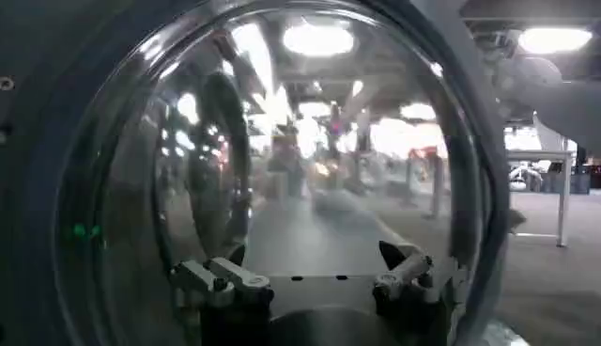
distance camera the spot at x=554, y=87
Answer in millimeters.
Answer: Roughly 486 millimeters.
